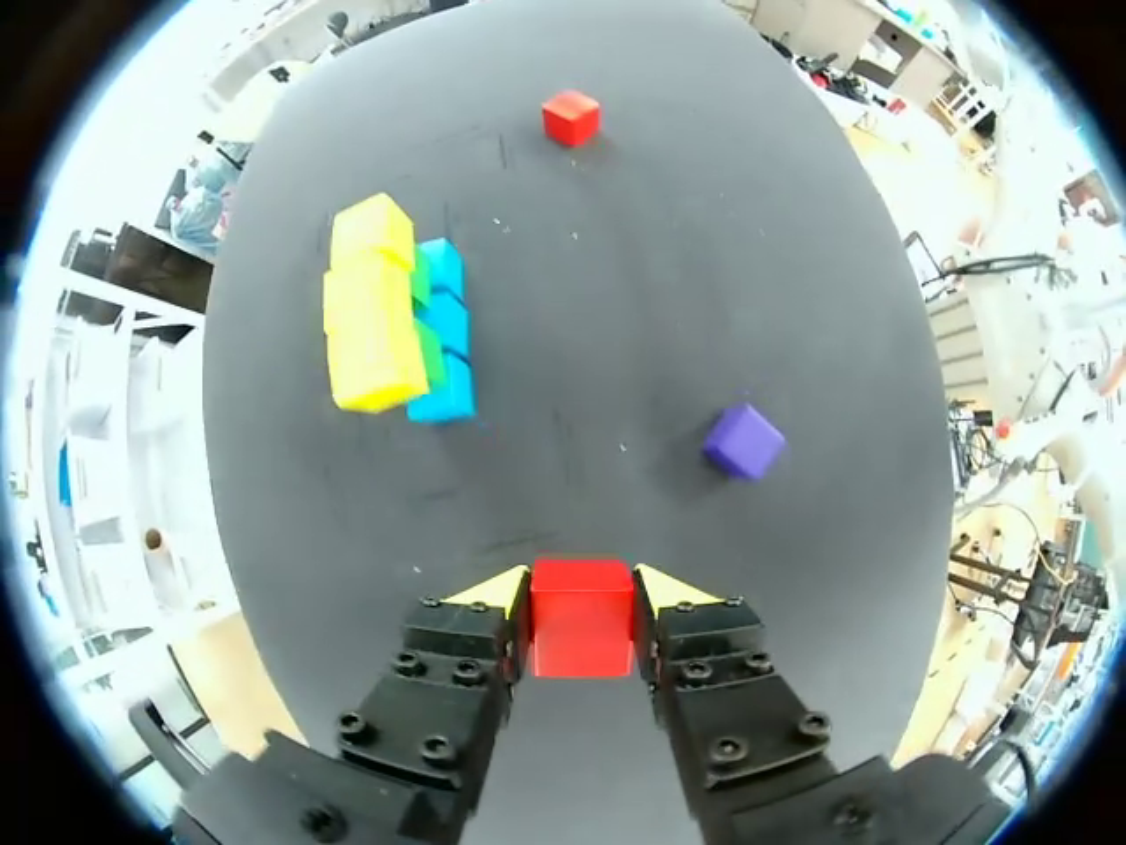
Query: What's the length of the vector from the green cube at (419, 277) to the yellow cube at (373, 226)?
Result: approx. 44 millimeters
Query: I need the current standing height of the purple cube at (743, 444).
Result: approx. 30 millimeters
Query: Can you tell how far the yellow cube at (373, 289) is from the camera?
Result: approx. 125 millimeters
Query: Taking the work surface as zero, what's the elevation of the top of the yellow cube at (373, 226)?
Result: approx. 89 millimeters
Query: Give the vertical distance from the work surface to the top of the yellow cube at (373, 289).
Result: approx. 90 millimeters
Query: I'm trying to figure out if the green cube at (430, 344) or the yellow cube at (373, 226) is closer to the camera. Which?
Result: the yellow cube
